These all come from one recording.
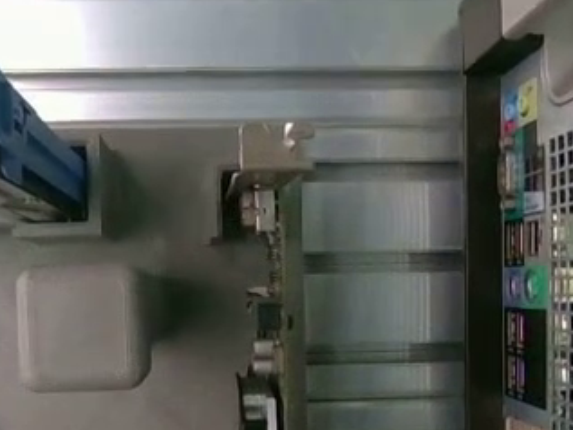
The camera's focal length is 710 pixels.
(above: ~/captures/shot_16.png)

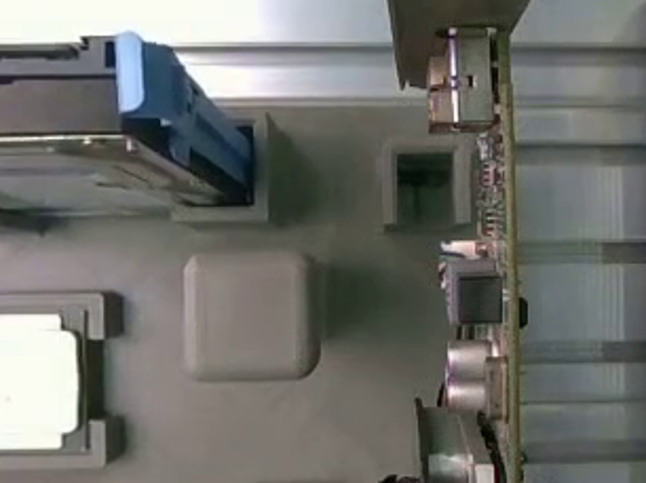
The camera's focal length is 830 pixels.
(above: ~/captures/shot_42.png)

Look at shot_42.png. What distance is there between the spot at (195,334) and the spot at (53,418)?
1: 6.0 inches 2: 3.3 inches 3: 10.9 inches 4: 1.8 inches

1

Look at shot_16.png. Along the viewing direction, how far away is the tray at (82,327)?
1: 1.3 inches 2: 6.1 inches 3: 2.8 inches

2

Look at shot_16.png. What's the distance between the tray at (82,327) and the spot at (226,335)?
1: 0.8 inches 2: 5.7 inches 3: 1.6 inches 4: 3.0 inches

2

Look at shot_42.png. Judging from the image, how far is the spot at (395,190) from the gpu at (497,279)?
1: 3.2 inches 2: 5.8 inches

2

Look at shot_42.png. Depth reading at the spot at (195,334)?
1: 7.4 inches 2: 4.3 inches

1

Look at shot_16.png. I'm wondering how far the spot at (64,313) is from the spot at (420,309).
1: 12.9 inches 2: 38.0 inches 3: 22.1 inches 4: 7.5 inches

4

